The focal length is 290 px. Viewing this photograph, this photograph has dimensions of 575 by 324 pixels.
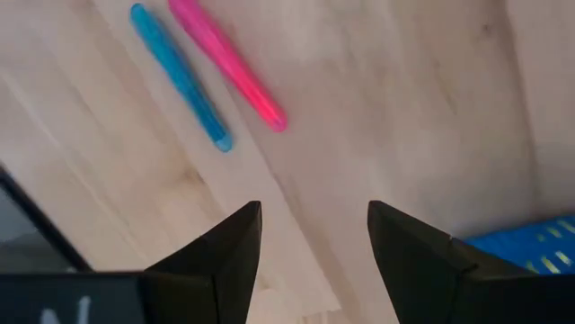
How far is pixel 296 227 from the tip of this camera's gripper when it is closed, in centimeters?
8.9

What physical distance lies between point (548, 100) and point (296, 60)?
0.123m

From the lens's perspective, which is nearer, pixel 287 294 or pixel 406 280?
pixel 406 280

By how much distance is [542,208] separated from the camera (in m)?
0.161

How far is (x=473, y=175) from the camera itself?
0.525 ft

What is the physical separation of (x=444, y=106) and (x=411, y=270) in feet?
0.340

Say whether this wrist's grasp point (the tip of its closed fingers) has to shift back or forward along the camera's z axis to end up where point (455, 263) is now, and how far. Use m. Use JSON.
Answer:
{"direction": "back", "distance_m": 0.048}

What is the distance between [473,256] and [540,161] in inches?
5.02

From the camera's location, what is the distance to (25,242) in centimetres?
25.1

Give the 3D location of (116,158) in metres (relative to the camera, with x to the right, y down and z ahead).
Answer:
(-0.119, -0.004, 0.198)

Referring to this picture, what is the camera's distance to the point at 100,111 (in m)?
0.184

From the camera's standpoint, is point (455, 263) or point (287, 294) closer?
point (455, 263)

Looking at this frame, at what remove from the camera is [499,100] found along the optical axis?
0.466 ft

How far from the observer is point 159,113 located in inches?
7.00

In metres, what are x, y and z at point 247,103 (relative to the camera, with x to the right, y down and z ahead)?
(-0.024, -0.035, 0.165)

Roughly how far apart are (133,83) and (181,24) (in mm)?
50

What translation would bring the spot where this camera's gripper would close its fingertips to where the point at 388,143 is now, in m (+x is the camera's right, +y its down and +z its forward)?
(0.045, -0.031, 0.051)

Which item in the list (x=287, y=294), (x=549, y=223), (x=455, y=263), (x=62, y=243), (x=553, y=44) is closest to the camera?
(x=455, y=263)

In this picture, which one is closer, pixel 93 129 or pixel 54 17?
pixel 54 17

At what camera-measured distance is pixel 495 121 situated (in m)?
0.146

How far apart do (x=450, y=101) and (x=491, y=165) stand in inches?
1.73

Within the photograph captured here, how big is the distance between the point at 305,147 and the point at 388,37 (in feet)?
0.233

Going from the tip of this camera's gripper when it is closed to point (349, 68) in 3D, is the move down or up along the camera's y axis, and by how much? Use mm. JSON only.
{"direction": "up", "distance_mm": 68}

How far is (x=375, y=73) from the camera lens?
0.147m

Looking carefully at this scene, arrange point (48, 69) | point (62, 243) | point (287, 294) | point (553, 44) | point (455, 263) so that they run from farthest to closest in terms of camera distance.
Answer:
1. point (62, 243)
2. point (287, 294)
3. point (48, 69)
4. point (553, 44)
5. point (455, 263)

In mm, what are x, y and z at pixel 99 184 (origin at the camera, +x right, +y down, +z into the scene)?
(-139, 15, 211)

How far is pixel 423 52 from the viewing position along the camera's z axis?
139 millimetres
